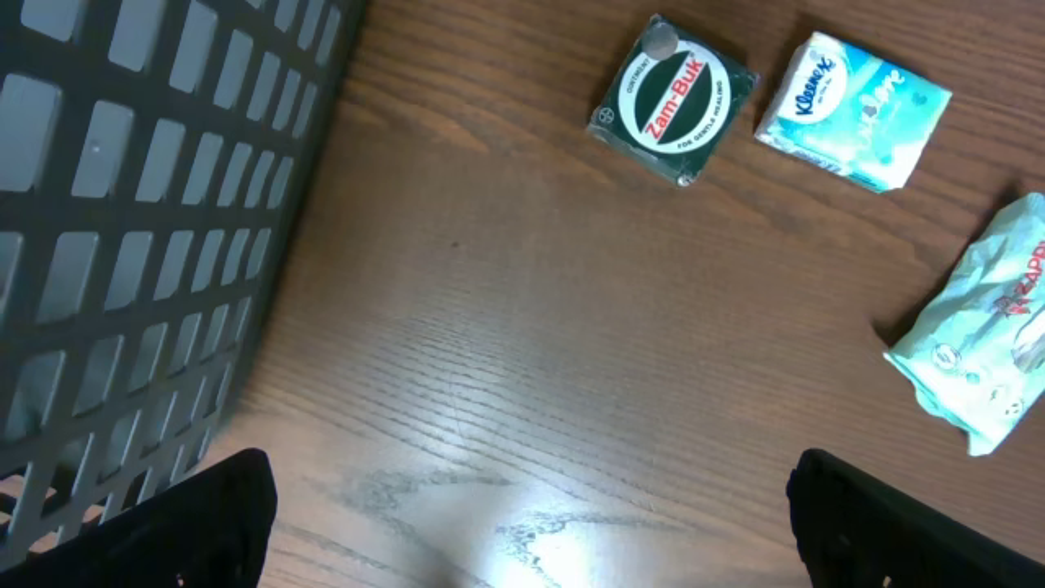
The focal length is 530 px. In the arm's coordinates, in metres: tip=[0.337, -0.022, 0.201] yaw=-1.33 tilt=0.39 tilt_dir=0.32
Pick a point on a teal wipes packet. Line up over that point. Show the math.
Teal wipes packet: pixel (854, 111)
Going straight down, the gripper lands at: (538, 331)
Offset right in the picture ≈ 0.155 m
Offset up in the picture ≈ 0.114 m
Picture right, in the arm's axes = (cos(yaw), sin(yaw)) = (cos(-1.33), sin(-1.33)) = (0.238, -0.971)
Picture up, in the arm's axes = (-sin(yaw), cos(yaw)) = (0.971, 0.238)
Move = offset right * picture right + offset up * picture up = 0.155 * (0.238, -0.971) + 0.114 * (0.971, 0.238) = (0.148, -0.123) m
Goal = tip + move = (0.337, -0.022) + (0.148, -0.123) = (0.485, -0.145) m
Distance to move = sqrt(0.148^2 + (-0.123)^2) = 0.192 m
Lined up before the move (within 0.02 m)? 0.192 >= 0.02, so no
